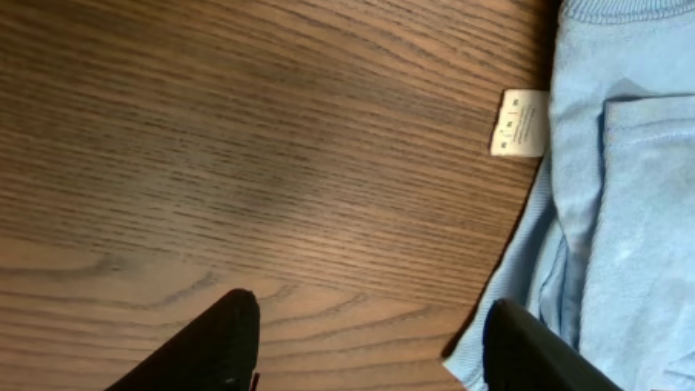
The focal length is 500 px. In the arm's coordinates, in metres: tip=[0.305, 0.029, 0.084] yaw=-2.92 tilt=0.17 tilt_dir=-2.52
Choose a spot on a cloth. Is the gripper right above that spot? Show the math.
Cloth: at (686, 254)
Going straight down, the gripper lands at: (334, 135)
Error right in the image ~ 0.141 m
Error up in the image ~ -0.052 m
Image right, in the arm's axes = (cos(yaw), sin(yaw)) = (cos(-2.92), sin(-2.92)) = (-0.976, -0.220)
Image up, in the arm's axes = (-sin(yaw), cos(yaw)) = (0.220, -0.976)
Move = error right * image right + error up * image up = 0.141 * (-0.976, -0.220) + (-0.052) * (0.220, -0.976) = (-0.149, 0.020) m
Target = tip + move = (0.305, 0.029) + (-0.149, 0.020) = (0.156, 0.049) m
Length of the move = sqrt((-0.149)**2 + 0.020**2) = 0.150 m
Lined up (within 0.02 m)? 0.150 >= 0.02, so no
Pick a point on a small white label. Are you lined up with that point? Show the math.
Small white label: at (522, 122)
Going straight down, the gripper lands at: (334, 135)
Error right in the image ~ 0.072 m
Error up in the image ~ 0.001 m
Image right, in the arm's axes = (cos(yaw), sin(yaw)) = (cos(-2.92), sin(-2.92)) = (-0.976, -0.220)
Image up, in the arm's axes = (-sin(yaw), cos(yaw)) = (0.220, -0.976)
Move = error right * image right + error up * image up = 0.072 * (-0.976, -0.220) + 0.001 * (0.220, -0.976) = (-0.070, -0.017) m
Target = tip + move = (0.305, 0.029) + (-0.070, -0.017) = (0.235, 0.012) m
Length of the move = sqrt((-0.070)**2 + (-0.017)**2) = 0.072 m
Lined up (within 0.02 m)? 0.072 >= 0.02, so no
